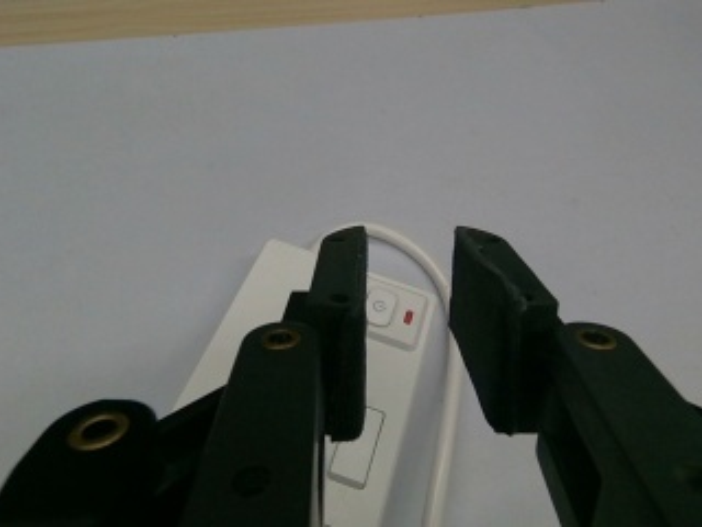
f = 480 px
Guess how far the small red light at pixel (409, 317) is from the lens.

Approximately 208 millimetres

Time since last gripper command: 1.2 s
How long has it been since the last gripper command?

It has been 1.2 s since the last gripper command.

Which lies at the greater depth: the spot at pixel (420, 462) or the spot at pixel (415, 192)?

The spot at pixel (415, 192)

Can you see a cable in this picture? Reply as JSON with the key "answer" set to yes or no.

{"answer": "yes"}

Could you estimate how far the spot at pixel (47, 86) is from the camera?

Approximately 306 millimetres

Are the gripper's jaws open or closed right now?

The jaws are open.

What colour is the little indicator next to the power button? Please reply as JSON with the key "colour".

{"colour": "red"}

